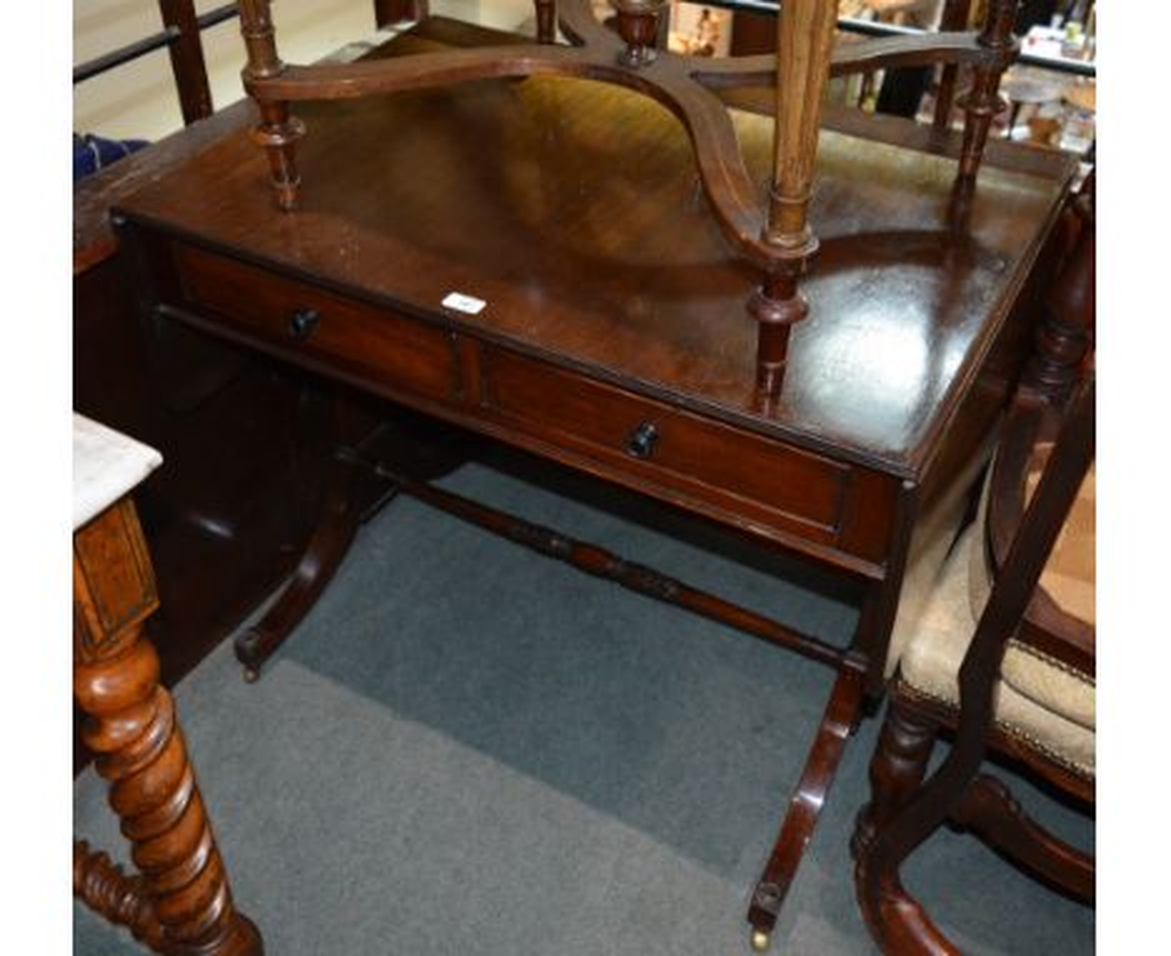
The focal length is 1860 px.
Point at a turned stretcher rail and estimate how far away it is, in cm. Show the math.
Location: (609, 569)
Edges: (344, 454), (849, 659)
Span in pixels = √((849 − 344)² + (659 − 454)²) = 545 px
True span ≈ 69.5 cm
Distance = focal length × true span / span in pixels = 1860 × 69.5 / 545 = 237.2 cm
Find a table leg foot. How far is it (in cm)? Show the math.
Location: (806, 802)
Edges: (754, 947), (856, 666)
Span in pixels = √((856 − 754)² + (947 − 666)²) = 299 px
True span ≈ 35.5 cm
Distance = focal length × true span / span in pixels = 1860 × 35.5 / 299 = 220.8 cm
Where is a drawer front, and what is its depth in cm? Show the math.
Location: (679, 449)
Edges: (484, 379), (884, 544)
Span in pixels = √((884 − 484)² + (544 − 379)²) = 433 px
True span ≈ 42.1 cm
Distance = focal length × true span / span in pixels = 1860 × 42.1 / 433 = 180.8 cm
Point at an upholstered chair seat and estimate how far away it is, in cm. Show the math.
Location: (1024, 669)
Edges: (942, 541), (1092, 779)
Span in pixels = √((1092 − 942)² + (779 − 541)²) = 281 px
True span ≈ 27.7 cm
Distance = focal length × true span / span in pixels = 1860 × 27.7 / 281 = 183.4 cm
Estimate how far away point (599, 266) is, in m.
1.887
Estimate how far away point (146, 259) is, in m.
2.040
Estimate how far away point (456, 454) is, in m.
2.829
